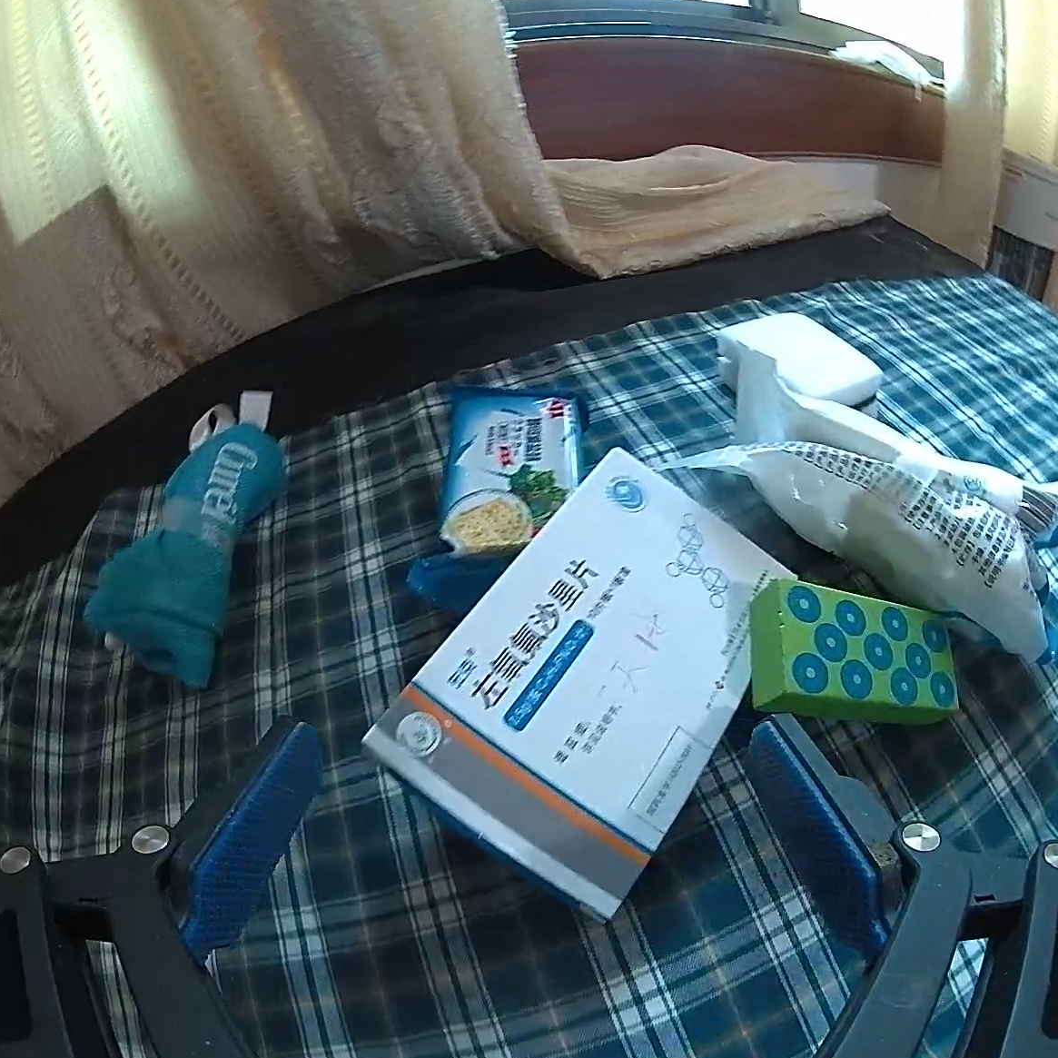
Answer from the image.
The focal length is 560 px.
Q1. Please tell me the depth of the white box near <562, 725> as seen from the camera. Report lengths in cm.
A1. About 11.5 cm

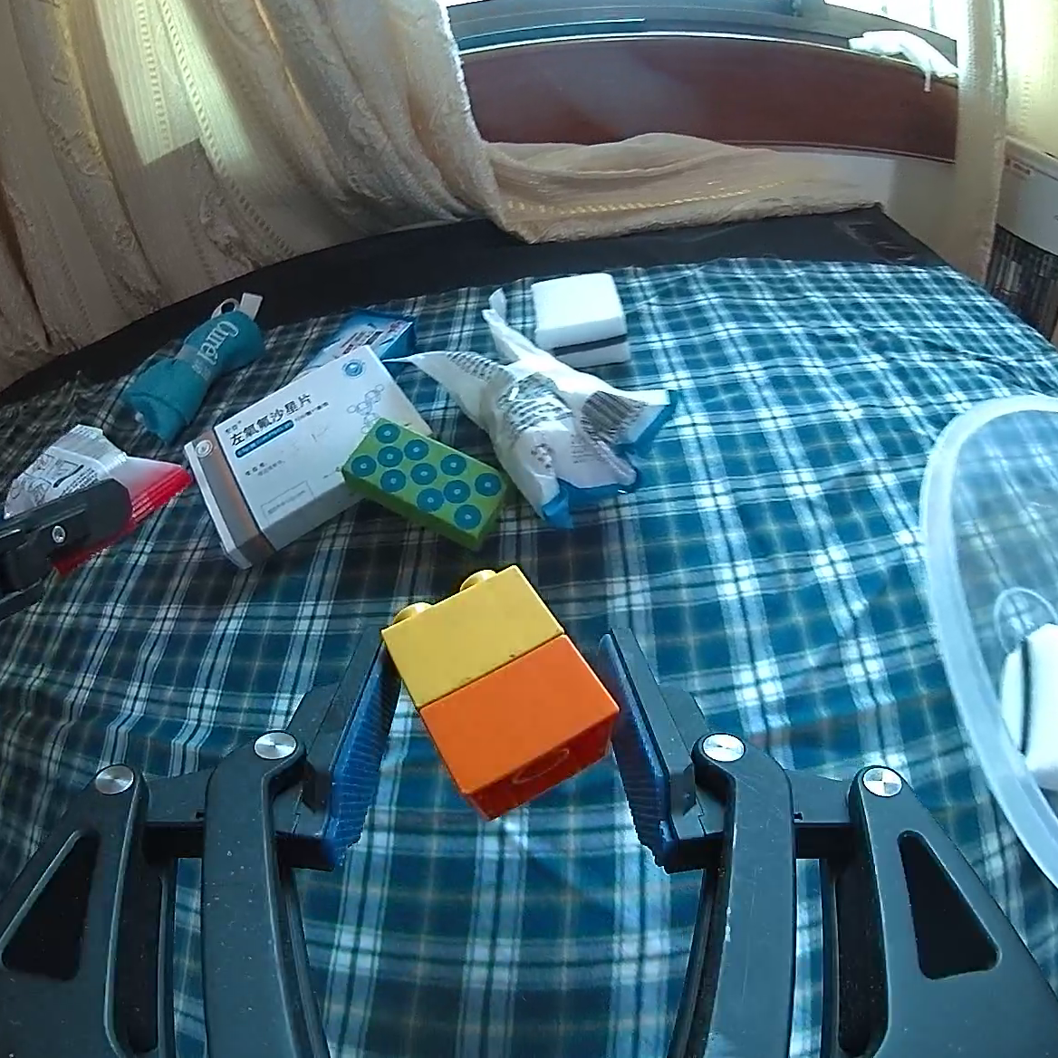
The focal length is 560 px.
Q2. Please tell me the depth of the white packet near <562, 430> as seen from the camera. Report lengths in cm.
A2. About 19.0 cm

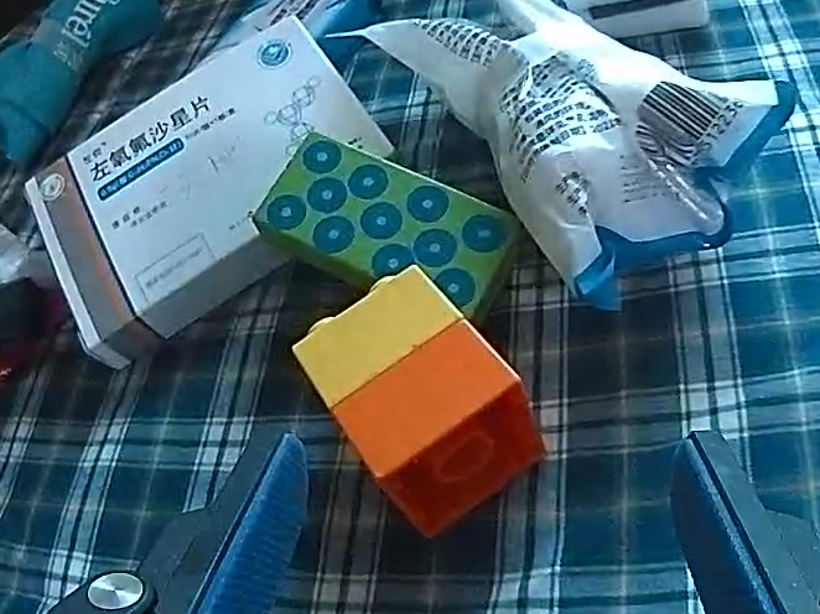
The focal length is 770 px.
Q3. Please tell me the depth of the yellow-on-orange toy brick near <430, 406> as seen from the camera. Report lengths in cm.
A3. About 13.6 cm

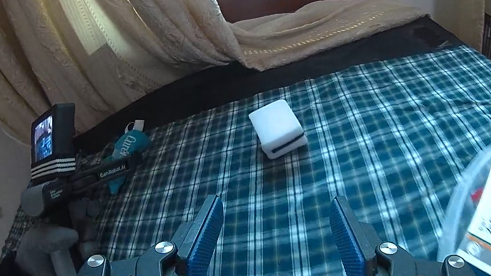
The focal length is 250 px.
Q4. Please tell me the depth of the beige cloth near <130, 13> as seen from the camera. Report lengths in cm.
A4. About 29.4 cm

